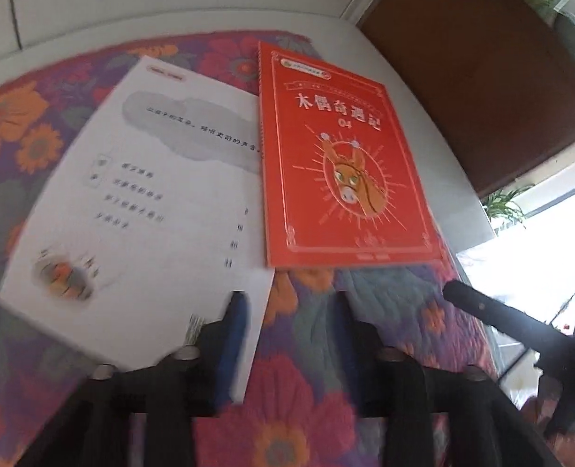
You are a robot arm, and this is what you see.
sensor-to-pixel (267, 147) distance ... 209 millimeters
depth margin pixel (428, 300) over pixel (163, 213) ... 60 millimeters
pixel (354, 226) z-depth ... 217 millimeters
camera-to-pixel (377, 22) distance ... 370 millimeters
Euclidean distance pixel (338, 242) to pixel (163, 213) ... 122 millimeters
